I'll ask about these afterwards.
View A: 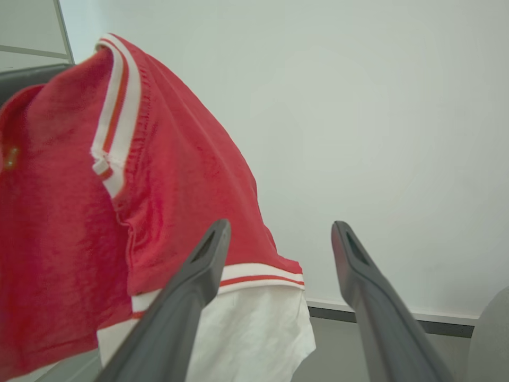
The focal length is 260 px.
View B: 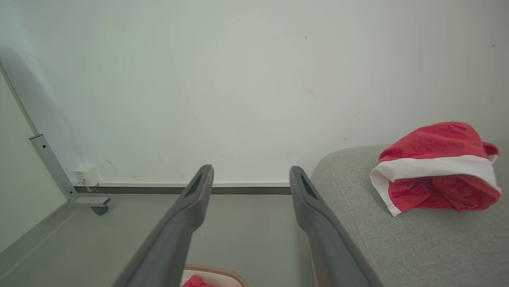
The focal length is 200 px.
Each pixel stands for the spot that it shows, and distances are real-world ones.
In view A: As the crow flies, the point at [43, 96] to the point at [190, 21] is 73.2 centimeters.
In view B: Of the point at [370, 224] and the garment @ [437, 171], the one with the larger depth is the point at [370, 224].
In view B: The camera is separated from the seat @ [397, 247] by 23.9 centimeters.
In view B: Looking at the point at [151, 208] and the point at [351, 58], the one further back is the point at [151, 208].
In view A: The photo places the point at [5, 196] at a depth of 13.5 centimeters.
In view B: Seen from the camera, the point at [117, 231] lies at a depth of 76.2 centimeters.
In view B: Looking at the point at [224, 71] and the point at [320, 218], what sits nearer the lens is the point at [320, 218].
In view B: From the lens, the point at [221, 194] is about 90.1 centimeters away.
